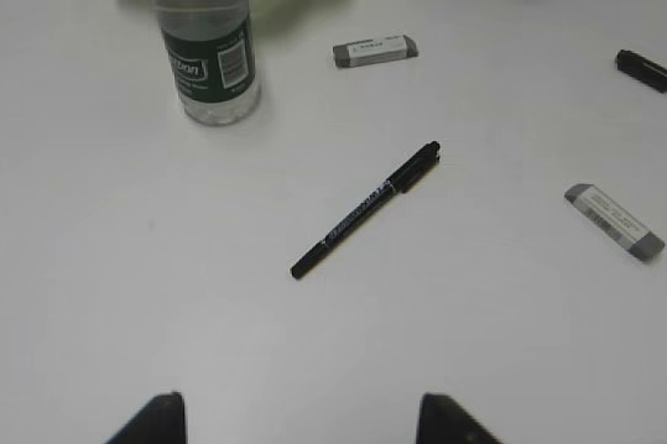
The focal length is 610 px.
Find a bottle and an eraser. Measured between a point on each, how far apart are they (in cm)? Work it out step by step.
Bottle: at (207, 36), depth ≈ 37.1 cm
Eraser: at (391, 48), depth ≈ 45.5 cm
Offset in the image plane ≈ 12.8 cm
Depth offset = 45.5 - 37.1 = 8.4 cm
Distance = √(offset in the image plane² + depth offset²) = √(12.8² + 8.4²) = 15.3 cm
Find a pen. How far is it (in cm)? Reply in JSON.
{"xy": [425, 160], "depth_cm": 40.6}
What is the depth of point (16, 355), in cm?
36.0
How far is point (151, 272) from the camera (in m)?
0.38
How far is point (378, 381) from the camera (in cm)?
34.4
